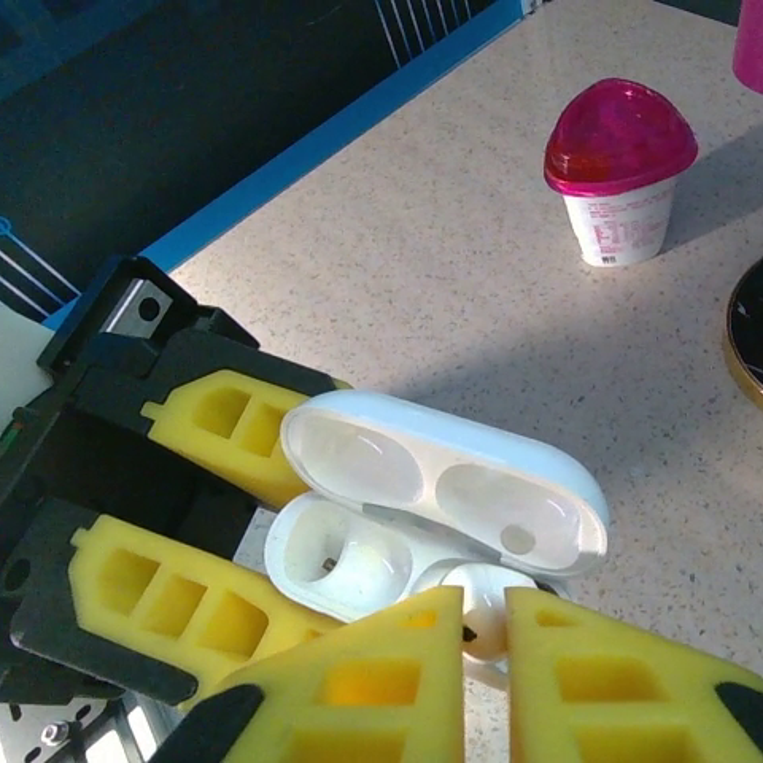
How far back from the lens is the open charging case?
0.105 m
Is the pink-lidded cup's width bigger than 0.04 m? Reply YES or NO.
YES
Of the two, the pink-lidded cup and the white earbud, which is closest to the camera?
the white earbud
